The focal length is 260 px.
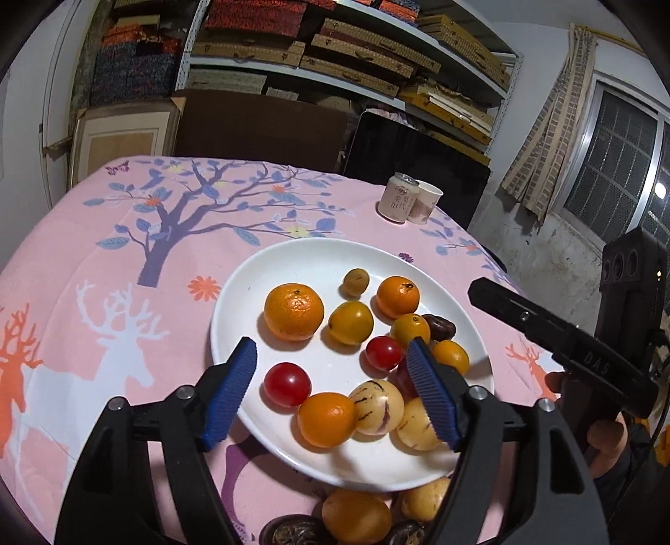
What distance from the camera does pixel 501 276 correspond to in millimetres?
455

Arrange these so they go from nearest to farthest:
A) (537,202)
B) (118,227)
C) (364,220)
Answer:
(118,227) → (364,220) → (537,202)

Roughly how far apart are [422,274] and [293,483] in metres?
0.259

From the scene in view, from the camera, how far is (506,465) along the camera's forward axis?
0.489 ft

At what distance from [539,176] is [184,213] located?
1649mm

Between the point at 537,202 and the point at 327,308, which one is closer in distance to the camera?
the point at 327,308

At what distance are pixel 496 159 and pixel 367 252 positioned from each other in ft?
5.823

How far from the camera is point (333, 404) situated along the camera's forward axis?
0.138 metres

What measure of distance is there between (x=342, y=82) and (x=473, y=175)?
1005 mm

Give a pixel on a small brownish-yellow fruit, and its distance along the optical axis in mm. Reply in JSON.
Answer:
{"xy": [356, 282], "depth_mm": 261}

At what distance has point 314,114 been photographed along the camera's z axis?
109.3 centimetres

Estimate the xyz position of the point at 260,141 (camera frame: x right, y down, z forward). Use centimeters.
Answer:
(-34.2, -65.1, 109.7)

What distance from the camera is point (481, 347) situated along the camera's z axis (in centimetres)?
23.0

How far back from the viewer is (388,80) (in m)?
1.067

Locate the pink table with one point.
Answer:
(84, 260)

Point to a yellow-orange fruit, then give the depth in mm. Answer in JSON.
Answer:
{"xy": [351, 322], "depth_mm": 200}

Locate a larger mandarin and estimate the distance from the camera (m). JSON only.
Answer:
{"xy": [294, 311], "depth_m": 0.186}

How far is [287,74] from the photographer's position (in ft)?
3.090

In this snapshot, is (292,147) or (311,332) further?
(292,147)

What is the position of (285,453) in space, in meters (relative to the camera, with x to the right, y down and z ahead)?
(-0.024, 0.094, 0.112)

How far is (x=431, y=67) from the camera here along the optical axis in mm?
1054

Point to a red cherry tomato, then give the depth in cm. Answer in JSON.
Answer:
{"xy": [287, 385], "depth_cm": 14.9}
